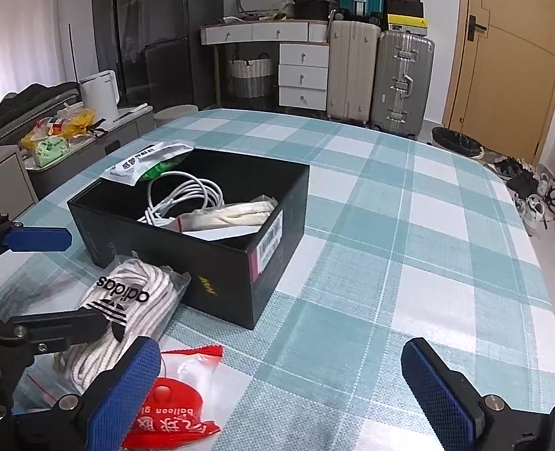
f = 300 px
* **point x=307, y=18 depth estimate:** 1741 mm
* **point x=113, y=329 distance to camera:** 142 mm
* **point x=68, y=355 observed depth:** 120 mm
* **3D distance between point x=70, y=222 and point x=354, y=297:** 365 mm
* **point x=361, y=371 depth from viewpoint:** 182 mm
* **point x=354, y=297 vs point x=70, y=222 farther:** Point x=70, y=222
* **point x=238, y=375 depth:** 180 mm
